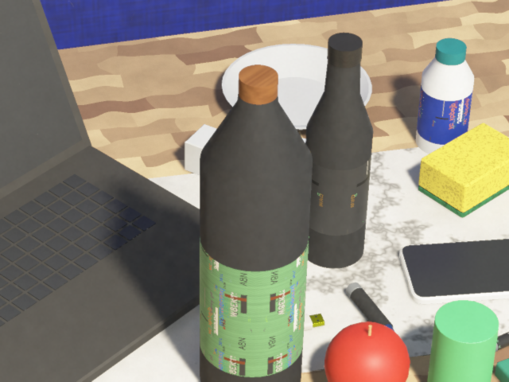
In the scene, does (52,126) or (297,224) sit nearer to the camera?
(297,224)

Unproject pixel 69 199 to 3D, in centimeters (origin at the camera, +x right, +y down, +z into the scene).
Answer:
(-17.8, 0.8, 162.5)

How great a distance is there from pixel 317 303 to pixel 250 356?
0.163m

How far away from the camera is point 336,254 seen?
156.2cm

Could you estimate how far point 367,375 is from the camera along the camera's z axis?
139.2cm

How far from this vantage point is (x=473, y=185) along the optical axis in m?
1.618

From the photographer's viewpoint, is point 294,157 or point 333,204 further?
point 333,204

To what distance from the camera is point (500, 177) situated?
164.8 cm

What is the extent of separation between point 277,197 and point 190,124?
0.474 meters

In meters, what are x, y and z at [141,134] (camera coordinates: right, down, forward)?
(-0.116, -0.058, 1.735)

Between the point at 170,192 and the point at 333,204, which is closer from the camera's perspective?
the point at 333,204

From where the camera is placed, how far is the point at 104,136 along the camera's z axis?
1.730 metres

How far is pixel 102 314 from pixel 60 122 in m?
0.251

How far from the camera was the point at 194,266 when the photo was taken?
61.14 inches

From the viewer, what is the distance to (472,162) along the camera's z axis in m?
1.639

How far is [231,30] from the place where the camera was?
189.2 centimetres

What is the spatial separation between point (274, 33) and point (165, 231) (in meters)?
0.381
